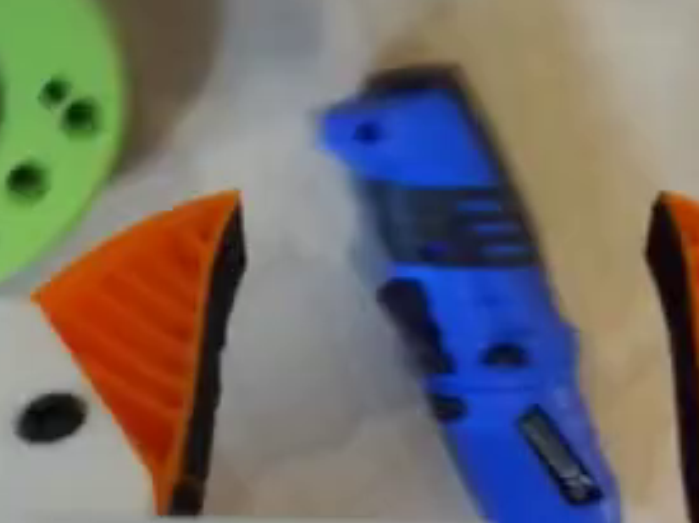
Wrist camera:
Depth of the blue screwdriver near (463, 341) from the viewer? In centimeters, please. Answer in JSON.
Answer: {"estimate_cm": 27.9}
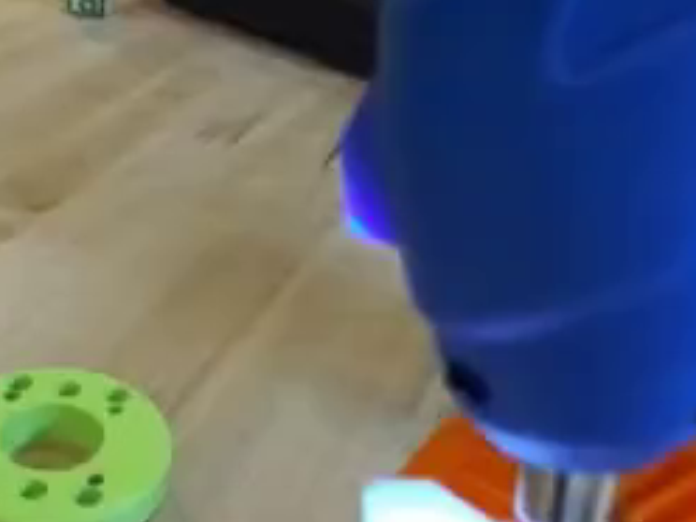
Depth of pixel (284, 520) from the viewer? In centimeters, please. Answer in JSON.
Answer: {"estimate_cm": 39.1}
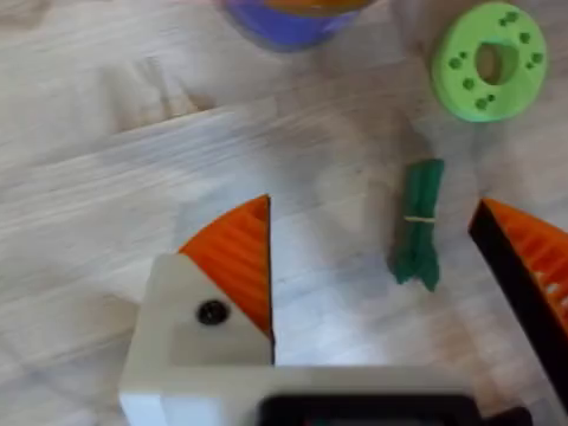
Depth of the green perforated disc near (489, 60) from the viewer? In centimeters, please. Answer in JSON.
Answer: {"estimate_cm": 37.3}
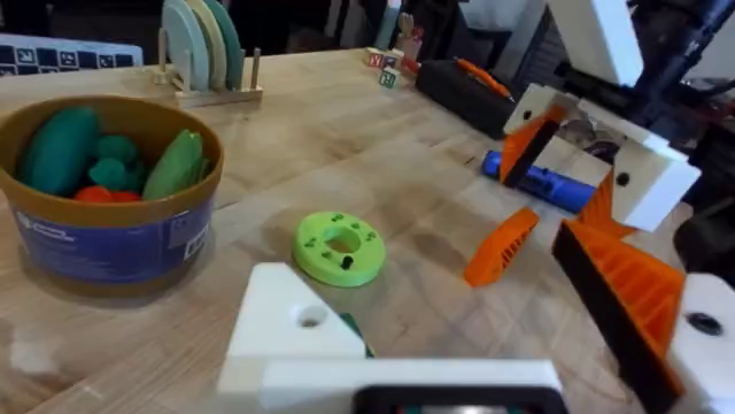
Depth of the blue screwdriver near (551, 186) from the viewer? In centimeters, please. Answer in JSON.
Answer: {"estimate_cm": 62.9}
